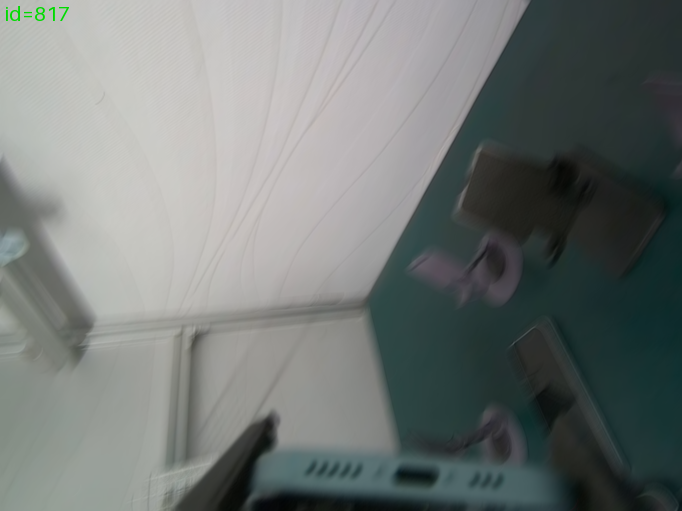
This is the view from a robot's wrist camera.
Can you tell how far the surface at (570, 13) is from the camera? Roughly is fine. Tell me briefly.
Around 0.32 m.
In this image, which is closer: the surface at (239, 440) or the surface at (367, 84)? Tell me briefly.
The surface at (239, 440) is nearer.
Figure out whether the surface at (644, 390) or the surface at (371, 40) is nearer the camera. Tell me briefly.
Going with the surface at (644, 390).
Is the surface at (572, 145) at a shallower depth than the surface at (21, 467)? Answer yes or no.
Yes.
